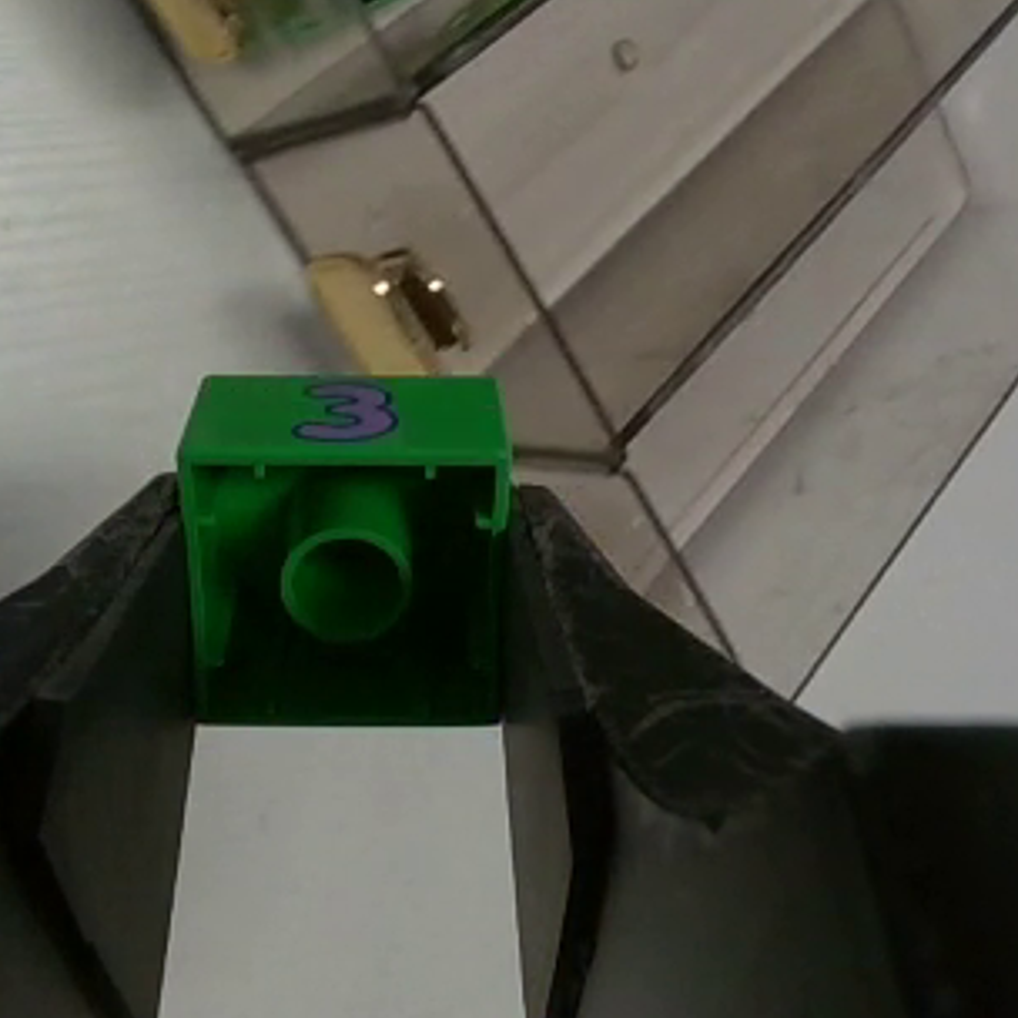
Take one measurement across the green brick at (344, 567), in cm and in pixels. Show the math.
Real size: about 3.7 cm
Edges: (344, 380), (344, 721)
Size in the image = 721 - 380 = 341 px
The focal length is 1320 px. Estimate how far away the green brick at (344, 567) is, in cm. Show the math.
Distance = focal length * real size / size in the image = 1320 * 3.7 / 341 = 14.3 cm
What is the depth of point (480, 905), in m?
0.312
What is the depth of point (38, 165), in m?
0.252
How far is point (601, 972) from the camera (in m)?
0.068
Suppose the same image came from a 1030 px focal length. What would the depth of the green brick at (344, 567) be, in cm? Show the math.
Distance = focal length * real size / size in the image = 1030 * 3.7 / 341 = 11.2 cm
